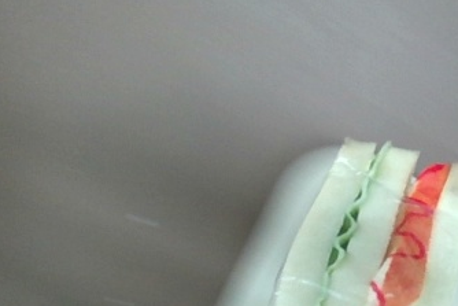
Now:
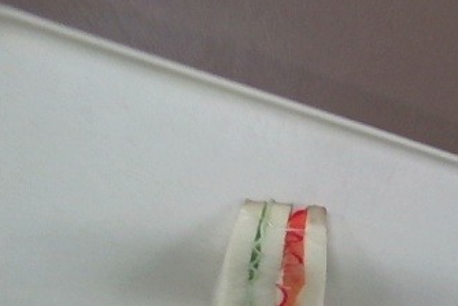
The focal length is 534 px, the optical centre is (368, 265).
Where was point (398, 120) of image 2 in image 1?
out of view
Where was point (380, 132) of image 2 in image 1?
out of view
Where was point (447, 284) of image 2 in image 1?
out of view
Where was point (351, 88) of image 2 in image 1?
out of view
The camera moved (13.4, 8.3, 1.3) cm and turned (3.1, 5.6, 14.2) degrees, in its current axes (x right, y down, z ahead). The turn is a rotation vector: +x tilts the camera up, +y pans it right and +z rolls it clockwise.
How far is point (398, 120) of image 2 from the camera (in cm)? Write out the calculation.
In image 1: out of view, so can't triangulate
Depth ≈ 30.0 cm
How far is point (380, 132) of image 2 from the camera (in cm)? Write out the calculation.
In image 1: out of view, so can't triangulate
Depth ≈ 29.5 cm
